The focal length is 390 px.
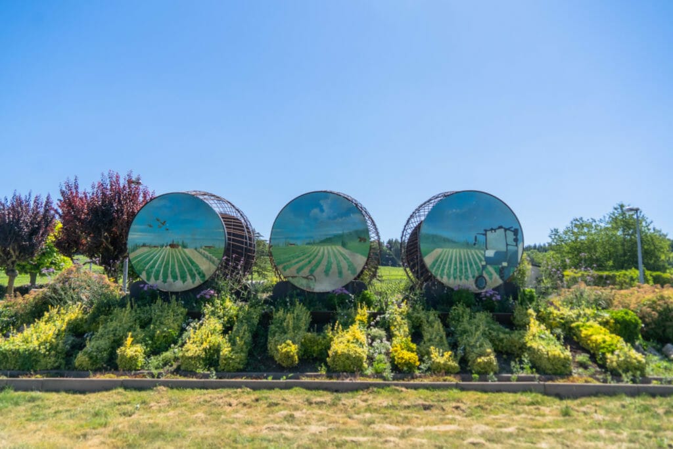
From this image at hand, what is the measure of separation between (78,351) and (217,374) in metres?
3.10

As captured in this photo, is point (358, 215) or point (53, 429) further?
point (358, 215)

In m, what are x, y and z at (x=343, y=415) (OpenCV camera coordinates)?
(0.09, 2.49, 5.08)

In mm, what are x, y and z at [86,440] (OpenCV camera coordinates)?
(-2856, 2462, 4438)

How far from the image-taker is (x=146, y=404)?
548cm

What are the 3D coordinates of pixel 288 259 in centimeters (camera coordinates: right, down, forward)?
(-124, 92, 1008)

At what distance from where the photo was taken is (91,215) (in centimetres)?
1267

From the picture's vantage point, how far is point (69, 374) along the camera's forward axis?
6641 millimetres

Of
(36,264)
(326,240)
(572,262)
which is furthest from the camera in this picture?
(572,262)

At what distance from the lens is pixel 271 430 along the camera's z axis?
4.62 metres

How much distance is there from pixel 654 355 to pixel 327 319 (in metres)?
6.52

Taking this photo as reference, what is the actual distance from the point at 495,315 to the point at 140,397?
7.33m

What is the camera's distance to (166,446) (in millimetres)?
4223

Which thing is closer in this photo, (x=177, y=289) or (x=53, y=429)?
(x=53, y=429)

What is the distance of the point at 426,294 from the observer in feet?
32.3

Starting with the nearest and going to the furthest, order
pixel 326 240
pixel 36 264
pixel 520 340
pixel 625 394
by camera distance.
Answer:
1. pixel 625 394
2. pixel 520 340
3. pixel 326 240
4. pixel 36 264

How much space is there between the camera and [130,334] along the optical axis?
735 cm

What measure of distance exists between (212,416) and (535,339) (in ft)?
18.6

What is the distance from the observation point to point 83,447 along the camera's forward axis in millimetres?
4250

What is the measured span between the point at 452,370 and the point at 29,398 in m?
6.44

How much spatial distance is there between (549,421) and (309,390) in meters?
3.27

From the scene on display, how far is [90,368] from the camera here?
679 centimetres

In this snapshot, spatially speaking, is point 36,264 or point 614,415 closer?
point 614,415
